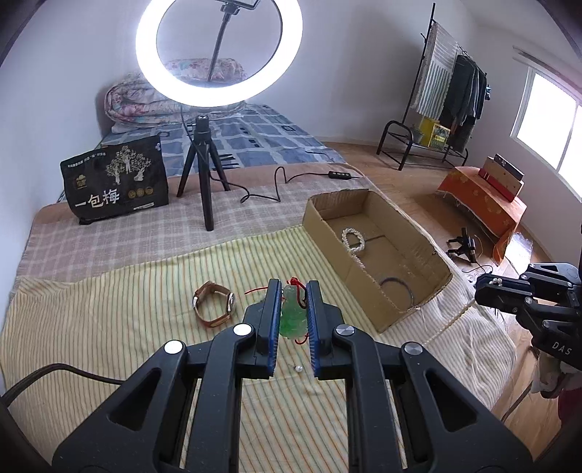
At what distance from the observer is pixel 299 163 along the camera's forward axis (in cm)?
65.1

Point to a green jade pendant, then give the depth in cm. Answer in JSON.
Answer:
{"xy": [291, 316], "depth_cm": 11.4}

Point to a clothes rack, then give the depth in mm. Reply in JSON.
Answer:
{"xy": [447, 108], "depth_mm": 1638}

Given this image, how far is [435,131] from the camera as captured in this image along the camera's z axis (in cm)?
170.5

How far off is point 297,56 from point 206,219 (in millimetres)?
1550

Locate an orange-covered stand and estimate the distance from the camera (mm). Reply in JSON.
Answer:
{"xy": [479, 196], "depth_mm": 1171}

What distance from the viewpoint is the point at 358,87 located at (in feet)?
5.316

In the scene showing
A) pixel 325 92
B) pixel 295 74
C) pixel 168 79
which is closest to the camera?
pixel 168 79

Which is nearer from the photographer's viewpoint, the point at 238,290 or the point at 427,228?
the point at 238,290

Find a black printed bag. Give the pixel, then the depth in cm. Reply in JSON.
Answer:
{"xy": [116, 181], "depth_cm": 33.2}

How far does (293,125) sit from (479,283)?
1.113 m

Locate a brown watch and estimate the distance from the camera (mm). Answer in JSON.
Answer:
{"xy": [214, 305], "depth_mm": 279}

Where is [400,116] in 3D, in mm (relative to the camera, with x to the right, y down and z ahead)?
(1158, -1218, 1974)

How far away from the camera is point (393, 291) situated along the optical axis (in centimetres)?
33.4

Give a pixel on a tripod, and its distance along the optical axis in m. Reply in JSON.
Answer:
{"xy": [204, 170], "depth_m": 0.363}

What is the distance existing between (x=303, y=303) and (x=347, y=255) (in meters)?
0.206

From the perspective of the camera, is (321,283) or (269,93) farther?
(269,93)

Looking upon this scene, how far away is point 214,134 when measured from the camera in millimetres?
812

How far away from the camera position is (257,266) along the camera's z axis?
13.43 inches

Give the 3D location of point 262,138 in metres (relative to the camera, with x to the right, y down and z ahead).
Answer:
(-0.116, -0.363, 0.832)

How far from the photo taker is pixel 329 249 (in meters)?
0.357

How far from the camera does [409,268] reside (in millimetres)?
380

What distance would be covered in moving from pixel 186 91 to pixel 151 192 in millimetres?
214
